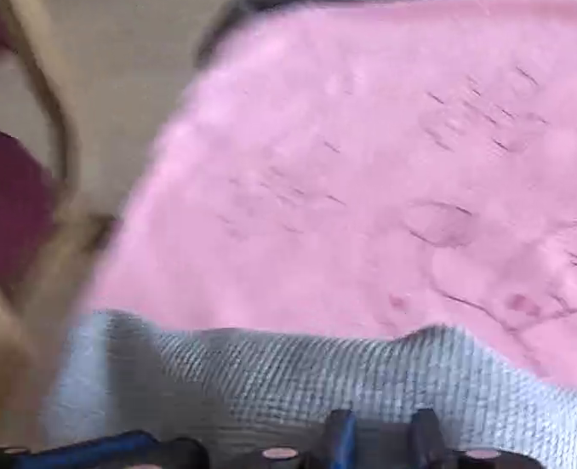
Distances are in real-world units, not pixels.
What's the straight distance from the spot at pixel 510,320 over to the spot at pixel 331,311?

Around 8.8 cm.

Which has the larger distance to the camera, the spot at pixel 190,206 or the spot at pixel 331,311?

The spot at pixel 190,206.

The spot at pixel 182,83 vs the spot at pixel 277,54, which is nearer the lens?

The spot at pixel 277,54.

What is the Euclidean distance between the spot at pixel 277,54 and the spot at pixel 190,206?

Around 13.3 cm.

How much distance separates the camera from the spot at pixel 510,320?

Around 26.3 cm.

